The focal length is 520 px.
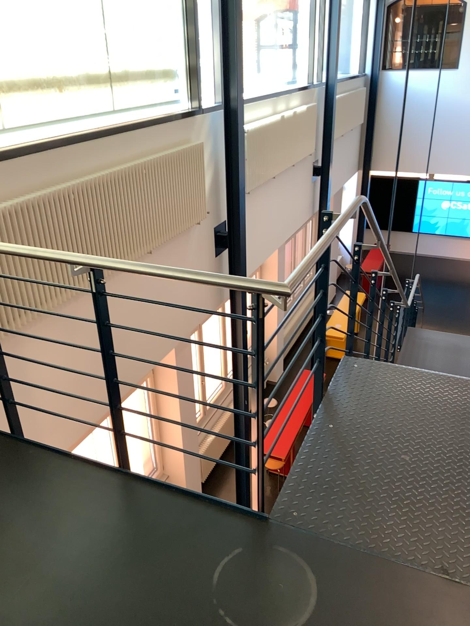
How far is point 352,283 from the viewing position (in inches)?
136

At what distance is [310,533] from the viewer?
1914 millimetres

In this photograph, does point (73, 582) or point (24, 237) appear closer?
point (73, 582)

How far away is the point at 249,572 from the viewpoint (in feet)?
5.83

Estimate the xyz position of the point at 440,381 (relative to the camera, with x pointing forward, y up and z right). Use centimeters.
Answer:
(278, -40, 111)

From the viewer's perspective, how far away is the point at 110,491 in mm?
2123

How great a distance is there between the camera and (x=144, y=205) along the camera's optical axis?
424cm

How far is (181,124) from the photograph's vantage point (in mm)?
4703

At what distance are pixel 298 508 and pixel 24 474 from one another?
1.18 metres

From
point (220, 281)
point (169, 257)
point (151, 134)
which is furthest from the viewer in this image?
point (169, 257)

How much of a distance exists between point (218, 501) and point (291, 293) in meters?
0.97

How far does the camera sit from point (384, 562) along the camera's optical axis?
1.80 meters

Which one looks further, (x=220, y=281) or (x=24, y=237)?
(x=24, y=237)

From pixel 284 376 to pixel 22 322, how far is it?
1619 millimetres

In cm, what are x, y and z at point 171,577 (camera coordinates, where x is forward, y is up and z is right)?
(177, -93, -21)

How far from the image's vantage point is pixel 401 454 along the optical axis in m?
2.27

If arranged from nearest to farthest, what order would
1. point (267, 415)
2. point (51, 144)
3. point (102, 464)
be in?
point (267, 415) < point (102, 464) < point (51, 144)

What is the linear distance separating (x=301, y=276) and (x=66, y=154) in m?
2.44

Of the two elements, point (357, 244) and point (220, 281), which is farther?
point (357, 244)

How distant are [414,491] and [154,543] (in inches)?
40.9

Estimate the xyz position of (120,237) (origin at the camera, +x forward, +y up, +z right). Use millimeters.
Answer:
(3951, 527, -870)

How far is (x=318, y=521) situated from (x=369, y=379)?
1036mm

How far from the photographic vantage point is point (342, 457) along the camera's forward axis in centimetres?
227
